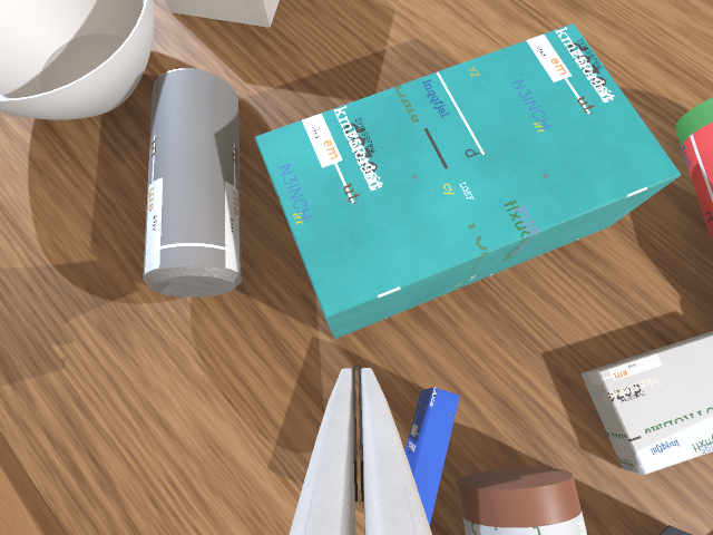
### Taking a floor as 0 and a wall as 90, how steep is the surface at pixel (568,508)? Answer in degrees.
34°

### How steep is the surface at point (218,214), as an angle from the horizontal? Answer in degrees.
49°

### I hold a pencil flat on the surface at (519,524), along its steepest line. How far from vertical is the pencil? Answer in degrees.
72°

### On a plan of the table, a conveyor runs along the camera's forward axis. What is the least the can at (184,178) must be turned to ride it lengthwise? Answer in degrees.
2°

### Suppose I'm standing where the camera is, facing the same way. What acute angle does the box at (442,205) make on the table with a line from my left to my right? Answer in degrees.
22°

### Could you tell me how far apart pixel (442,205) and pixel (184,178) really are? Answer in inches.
5.6 inches

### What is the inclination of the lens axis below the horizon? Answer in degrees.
73°

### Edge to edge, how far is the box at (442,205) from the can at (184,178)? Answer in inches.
0.8 inches

